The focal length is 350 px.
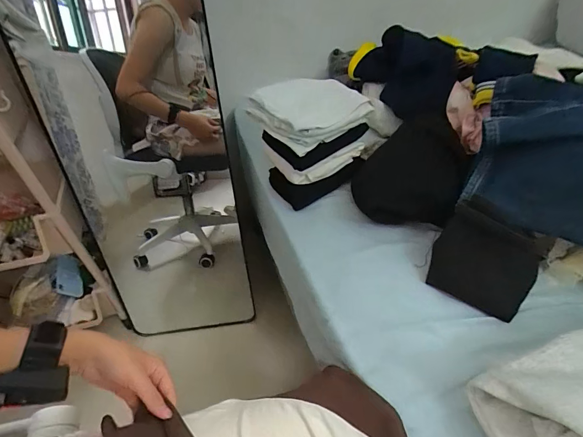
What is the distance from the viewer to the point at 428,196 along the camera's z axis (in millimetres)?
621

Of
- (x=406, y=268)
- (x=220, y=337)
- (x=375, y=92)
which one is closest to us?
(x=406, y=268)

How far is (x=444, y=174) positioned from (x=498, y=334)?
291 mm

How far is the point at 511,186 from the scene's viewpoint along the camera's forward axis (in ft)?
1.668

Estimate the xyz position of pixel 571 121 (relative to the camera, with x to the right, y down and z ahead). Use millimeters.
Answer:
(378, -132, 476)

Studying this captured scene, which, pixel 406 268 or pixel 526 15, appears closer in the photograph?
pixel 406 268

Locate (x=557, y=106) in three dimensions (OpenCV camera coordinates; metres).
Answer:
(0.372, -0.156, 0.493)

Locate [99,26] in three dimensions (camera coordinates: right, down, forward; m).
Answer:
(-1.112, -1.112, 2.036)

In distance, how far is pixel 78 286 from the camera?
101.0 centimetres

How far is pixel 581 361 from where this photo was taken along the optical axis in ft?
1.201

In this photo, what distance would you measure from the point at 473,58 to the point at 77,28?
1.998 meters

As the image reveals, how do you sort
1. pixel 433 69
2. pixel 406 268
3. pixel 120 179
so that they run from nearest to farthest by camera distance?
1. pixel 406 268
2. pixel 433 69
3. pixel 120 179

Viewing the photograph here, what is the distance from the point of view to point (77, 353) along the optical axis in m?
0.404

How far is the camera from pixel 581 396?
32.1 cm

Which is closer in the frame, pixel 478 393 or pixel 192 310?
pixel 478 393

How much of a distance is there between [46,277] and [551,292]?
1.175 m

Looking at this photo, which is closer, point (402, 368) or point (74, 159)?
point (402, 368)

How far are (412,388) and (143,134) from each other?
1.205 metres

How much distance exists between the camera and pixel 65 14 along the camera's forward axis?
1.847 meters

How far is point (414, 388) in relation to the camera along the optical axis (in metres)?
0.436

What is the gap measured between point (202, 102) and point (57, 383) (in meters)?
1.133

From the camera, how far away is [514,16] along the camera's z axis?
1106 mm

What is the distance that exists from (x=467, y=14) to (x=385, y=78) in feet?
1.657
